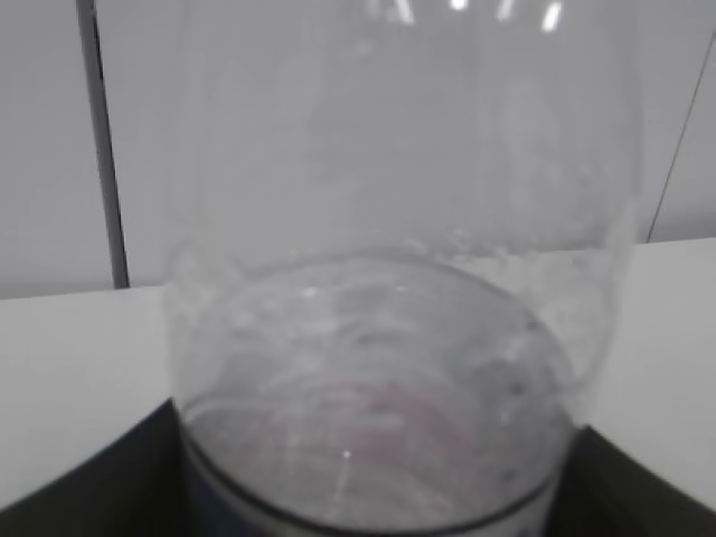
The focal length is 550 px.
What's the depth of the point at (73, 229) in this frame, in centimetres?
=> About 28.6 cm.
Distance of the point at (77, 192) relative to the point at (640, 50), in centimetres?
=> About 34.4 cm.
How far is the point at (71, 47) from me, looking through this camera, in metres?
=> About 0.248 m.
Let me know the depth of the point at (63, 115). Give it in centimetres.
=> About 26.0 cm.
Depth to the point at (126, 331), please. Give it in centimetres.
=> About 27.8 cm.
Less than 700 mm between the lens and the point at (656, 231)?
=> Yes.
